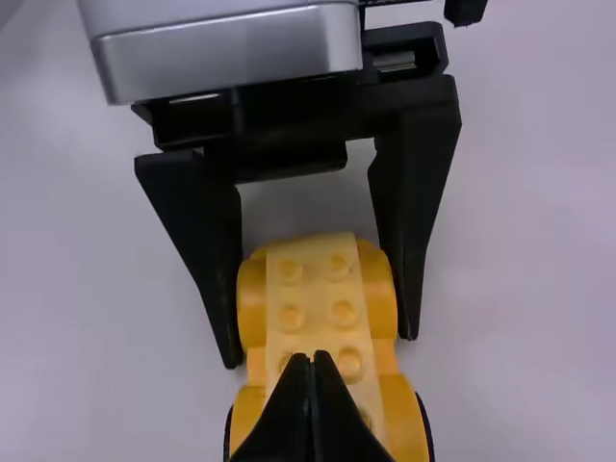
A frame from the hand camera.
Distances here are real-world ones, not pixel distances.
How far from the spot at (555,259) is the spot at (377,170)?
9.2 cm
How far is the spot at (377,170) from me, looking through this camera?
14.4 cm
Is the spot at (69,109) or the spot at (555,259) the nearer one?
the spot at (555,259)
